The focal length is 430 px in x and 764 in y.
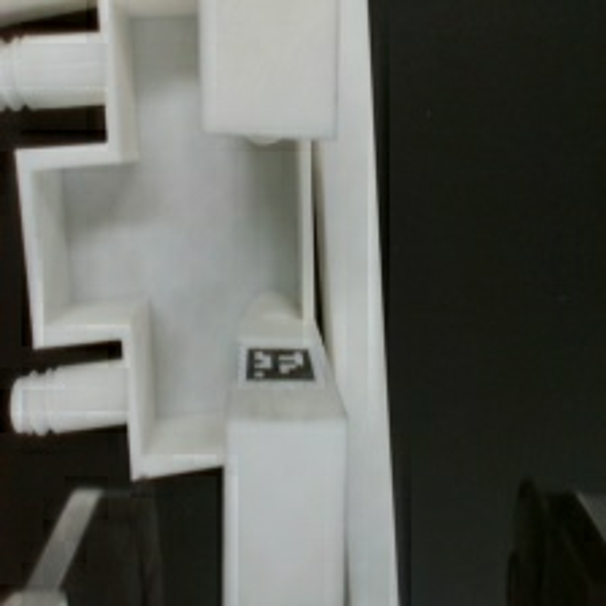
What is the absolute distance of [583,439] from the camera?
0.21m

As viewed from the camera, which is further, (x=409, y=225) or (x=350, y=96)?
(x=409, y=225)

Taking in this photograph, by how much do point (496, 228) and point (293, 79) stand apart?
13.7 cm

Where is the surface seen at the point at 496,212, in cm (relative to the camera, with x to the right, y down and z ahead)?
(8.7, -2.2, 19.6)

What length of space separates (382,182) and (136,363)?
11.0 cm

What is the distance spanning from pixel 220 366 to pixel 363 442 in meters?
0.07

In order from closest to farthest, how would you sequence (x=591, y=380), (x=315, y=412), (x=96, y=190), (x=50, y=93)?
(x=315, y=412), (x=50, y=93), (x=96, y=190), (x=591, y=380)

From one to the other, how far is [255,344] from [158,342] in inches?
2.50

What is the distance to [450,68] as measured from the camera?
7.36 inches

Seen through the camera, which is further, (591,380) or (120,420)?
(591,380)

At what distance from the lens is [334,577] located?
0.11m

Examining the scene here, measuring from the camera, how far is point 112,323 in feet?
0.52

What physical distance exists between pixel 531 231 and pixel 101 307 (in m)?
0.19

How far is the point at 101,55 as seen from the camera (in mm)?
152

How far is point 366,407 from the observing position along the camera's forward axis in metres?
0.17

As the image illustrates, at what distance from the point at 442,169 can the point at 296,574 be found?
128 millimetres

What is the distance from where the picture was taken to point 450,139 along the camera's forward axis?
0.624 ft

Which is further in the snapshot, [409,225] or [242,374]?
[409,225]

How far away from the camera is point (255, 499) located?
103 mm

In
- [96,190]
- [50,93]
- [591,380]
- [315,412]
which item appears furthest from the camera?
[591,380]

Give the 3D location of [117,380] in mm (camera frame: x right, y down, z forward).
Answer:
(-74, 18, 168)

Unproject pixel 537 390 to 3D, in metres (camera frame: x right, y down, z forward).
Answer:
(0.112, 0.025, 0.208)

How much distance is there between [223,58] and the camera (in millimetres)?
93
